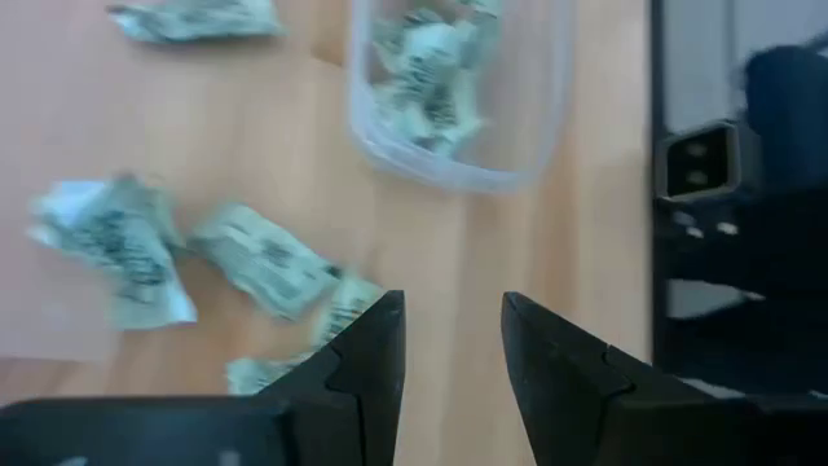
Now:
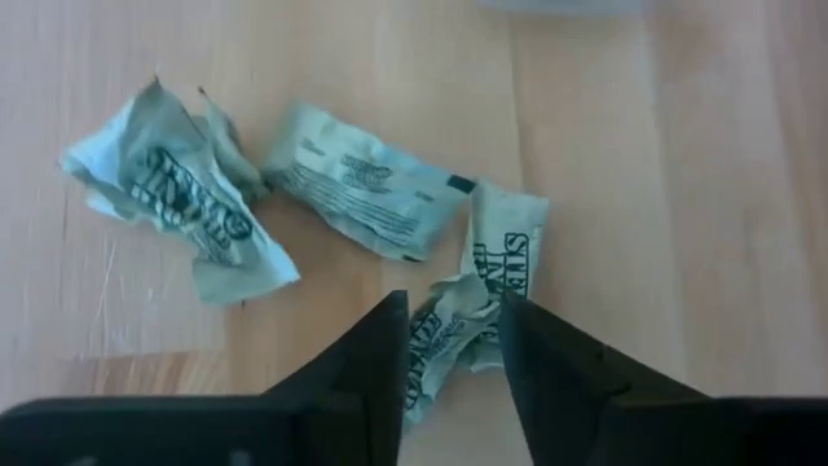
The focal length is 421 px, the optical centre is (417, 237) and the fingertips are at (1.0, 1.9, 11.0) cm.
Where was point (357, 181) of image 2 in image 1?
[269, 256]
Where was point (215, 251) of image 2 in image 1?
[131, 289]
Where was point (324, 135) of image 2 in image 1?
[251, 222]
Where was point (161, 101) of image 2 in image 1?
[131, 187]
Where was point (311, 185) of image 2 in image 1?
[232, 253]
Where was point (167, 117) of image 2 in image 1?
[131, 196]
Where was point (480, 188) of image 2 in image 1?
[345, 277]
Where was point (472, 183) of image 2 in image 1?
[341, 273]
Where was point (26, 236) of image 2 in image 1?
out of view
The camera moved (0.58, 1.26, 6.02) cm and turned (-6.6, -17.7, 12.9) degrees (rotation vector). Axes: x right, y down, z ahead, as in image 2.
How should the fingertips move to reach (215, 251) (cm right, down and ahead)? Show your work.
Match in image 1: (131, 289)
Lens distortion: small
Without the rotation = (131, 289) rotated by (6.6, 17.7, -12.9) degrees = (304, 277)
Disparity in x = 304 - 215 = 89 px
Pixels from centre = 304 - 417 = -113 px
Depth = (focal length * move right - pixels from centre * move ahead) / disparity = (421 * 0.58 - (-113) * 6.02) / 89 = (244.18 - (-680.26)) / 89 = 924.44 / 89 = 10.4 cm
Right of the camera = (x - centre x) * depth / focal length = (215 - 417) * 10.4 / 421 = -5.0 cm
Down from the camera = (y - centre y) * depth / focal length = (251 - 237) * 10.4 / 421 = 0.3 cm
From the fingertips = (right, down, depth) - fingertips = (-5.0, 0.3, 10.4) - (1.0, 1.9, 11.0) = (-6.0, -1.6, -0.6) cm
Between the fingers? no
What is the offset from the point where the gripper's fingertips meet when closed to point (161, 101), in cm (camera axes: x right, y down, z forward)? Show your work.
Match in image 1: (131, 187)
Lens distortion: small
Without the rotation = (131, 187) rotated by (6.6, 17.7, -12.9) degrees = (281, 191)
Disparity in x = 281 - 161 = 120 px
Pixels from centre = 281 - 417 = -136 px
Depth = (focal length * move right - pixels from centre * move ahead) / disparity = (421 * 0.58 - (-136) * 6.02) / 120 = (244.18 - (-818.72)) / 120 = 1062.9 / 120 = 8.9 cm
Right of the camera = (x - centre x) * depth / focal length = (161 - 417) * 8.9 / 421 = -5.4 cm
Down from the camera = (y - centre y) * depth / focal length = (101 - 237) * 8.9 / 421 = -2.9 cm
From the fingertips = (right, down, depth) - fingertips = (-5.4, -2.9, 8.9) - (1.0, 1.9, 11.0) = (-6.4, -4.8, -2.1) cm
Between the fingers? no
